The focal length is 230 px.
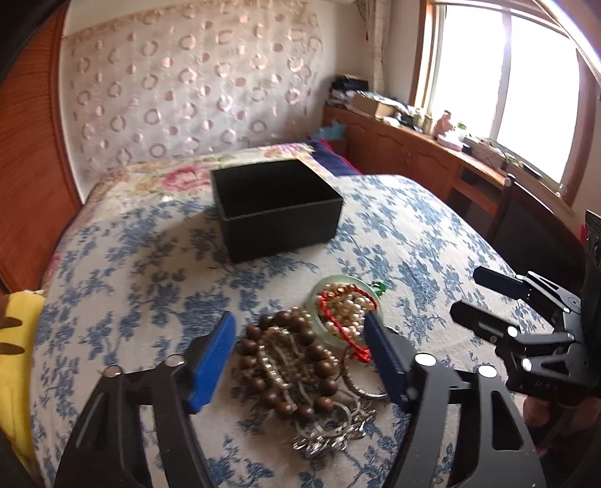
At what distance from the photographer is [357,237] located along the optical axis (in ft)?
0.937

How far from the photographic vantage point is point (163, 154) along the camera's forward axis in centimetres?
164.2

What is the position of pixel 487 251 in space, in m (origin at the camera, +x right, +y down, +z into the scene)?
(0.318, -0.007, 0.297)

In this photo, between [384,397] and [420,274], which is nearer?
[384,397]

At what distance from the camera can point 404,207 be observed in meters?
0.359

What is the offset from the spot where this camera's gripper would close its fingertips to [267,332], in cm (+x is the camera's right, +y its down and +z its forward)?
(-2.5, 2.3, 3.7)

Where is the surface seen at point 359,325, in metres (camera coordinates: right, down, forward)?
(0.049, 0.057, 0.179)

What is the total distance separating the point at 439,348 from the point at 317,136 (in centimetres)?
187.7

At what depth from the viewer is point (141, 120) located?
1.338m

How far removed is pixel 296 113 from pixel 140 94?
4.769 ft

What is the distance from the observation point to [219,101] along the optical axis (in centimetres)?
157.4

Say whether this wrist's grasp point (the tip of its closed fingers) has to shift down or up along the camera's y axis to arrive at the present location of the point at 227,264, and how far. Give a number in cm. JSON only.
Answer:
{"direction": "up", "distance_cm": 2.6}

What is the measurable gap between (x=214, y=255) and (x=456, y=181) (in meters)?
1.353

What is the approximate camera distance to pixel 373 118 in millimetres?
1478

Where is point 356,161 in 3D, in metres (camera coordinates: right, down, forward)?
(0.477, -0.796, 1.803)

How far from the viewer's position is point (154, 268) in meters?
0.221

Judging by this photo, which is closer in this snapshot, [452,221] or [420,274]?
[420,274]

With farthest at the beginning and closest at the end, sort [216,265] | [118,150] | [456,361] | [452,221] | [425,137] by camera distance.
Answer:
[118,150]
[425,137]
[452,221]
[216,265]
[456,361]

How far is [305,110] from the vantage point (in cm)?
190.6

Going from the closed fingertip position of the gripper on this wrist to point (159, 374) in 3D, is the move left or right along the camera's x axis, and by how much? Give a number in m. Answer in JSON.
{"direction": "left", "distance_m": 0.047}

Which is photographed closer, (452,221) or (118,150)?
(452,221)

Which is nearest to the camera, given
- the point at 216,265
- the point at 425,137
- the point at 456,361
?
the point at 456,361

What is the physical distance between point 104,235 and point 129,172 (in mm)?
1089

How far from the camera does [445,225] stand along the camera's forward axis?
0.336 meters

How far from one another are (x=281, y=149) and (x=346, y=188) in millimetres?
1124

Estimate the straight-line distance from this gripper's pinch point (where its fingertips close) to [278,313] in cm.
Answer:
5.2

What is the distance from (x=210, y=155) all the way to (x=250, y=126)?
2.859ft
